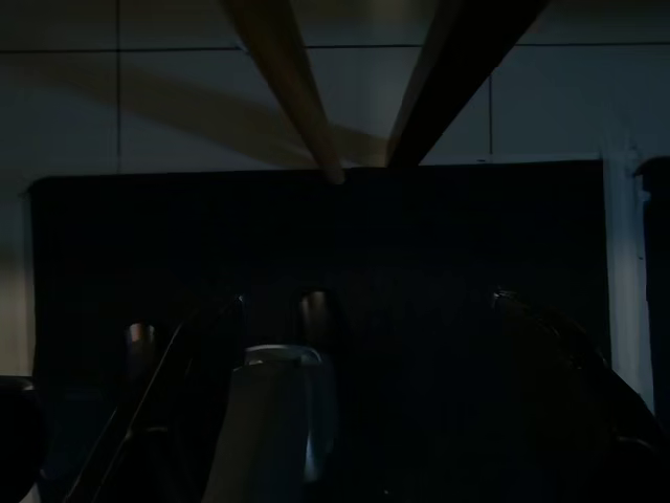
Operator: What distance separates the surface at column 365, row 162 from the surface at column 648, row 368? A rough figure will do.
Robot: 21 in
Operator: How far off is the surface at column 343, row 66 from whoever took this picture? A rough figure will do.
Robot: 25 in
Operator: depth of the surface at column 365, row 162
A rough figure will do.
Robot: 25 in
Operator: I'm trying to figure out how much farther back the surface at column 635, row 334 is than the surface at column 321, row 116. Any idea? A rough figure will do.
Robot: 8 in
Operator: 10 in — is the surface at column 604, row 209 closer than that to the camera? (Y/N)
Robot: N
